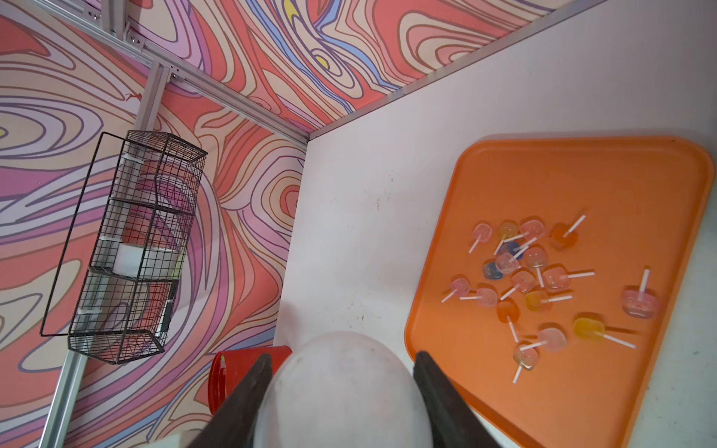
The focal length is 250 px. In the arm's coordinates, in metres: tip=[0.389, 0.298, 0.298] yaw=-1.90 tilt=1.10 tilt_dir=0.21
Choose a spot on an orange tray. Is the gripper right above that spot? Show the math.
Orange tray: pixel (638, 184)
Spot straight below the gripper: (348, 366)
Offset right in the image ~ 0.124 m
Offset up in the image ~ 0.142 m
Image right, in the arm's axes = (cos(yaw), sin(yaw)) = (cos(-1.90), sin(-1.90)) = (-0.323, -0.946)
Image up, in the arm's axes = (-sin(yaw), cos(yaw)) = (0.946, -0.323)
Move = offset right * image right + offset up * image up = 0.124 * (-0.323, -0.946) + 0.142 * (0.946, -0.323) = (0.094, -0.163) m
New position = tip + move = (0.389, 0.298) + (0.094, -0.163) = (0.483, 0.135) m
Distance to move = sqrt(0.094**2 + (-0.163)**2) = 0.188 m
Lined up (within 0.02 m)? 0.188 >= 0.02, so no
